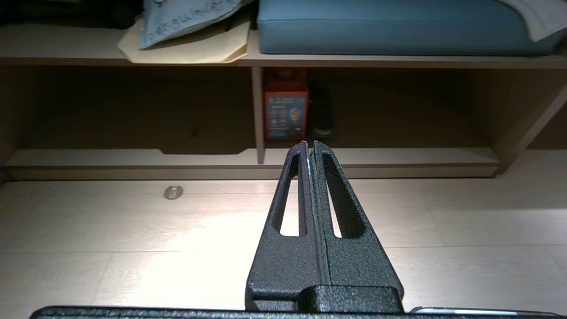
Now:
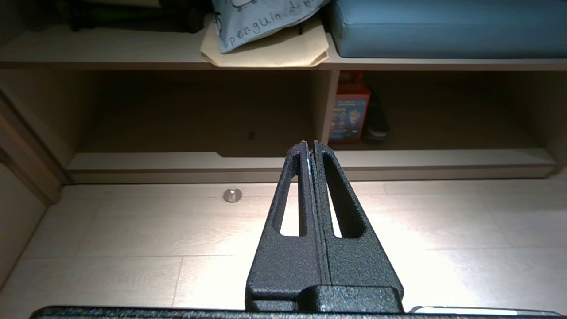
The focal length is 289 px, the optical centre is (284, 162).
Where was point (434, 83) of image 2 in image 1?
[391, 81]
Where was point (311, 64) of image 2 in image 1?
[225, 60]
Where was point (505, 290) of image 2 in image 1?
[431, 289]
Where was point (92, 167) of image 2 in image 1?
[32, 163]
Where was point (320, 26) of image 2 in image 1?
[247, 23]
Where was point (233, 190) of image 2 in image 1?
[175, 187]
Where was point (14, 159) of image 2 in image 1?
out of view
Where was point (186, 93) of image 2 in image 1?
[140, 90]
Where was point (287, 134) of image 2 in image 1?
[233, 132]
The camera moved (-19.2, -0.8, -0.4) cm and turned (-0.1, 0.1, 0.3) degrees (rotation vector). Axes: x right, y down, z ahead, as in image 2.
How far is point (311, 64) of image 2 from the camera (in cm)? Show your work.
Same point in image 1: (225, 60)
Lens distortion: small
Without the rotation = (225, 60) rotated by (0.1, -0.1, -0.3) degrees = (224, 60)
Parallax in x = 224 - 311 = -87 px
Pixels from centre = 224 - 284 = -60 px
Depth = (focal length × move right - pixels from centre × move ahead) / parallax = (289 × (-19.2) - (-60) × (-0.4)) / (-87) = (-5548.8 - 24) / (-87) = -5572.8 / (-87) = 64.1 cm
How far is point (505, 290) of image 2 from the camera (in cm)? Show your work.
Same point in image 1: (431, 289)
Lens distortion: small
Without the rotation = (431, 289) rotated by (0.1, -0.1, -0.3) degrees = (431, 288)
Parallax in x = 431 - 505 = -74 px
Pixels from centre = 431 - 284 = 147 px
Depth = (focal length × move right - pixels from centre × move ahead) / parallax = (289 × (-19.2) - 147 × (-0.4)) / (-74) = (-5548.8 - (-58.8)) / (-74) = -5490 / (-74) = 74.2 cm
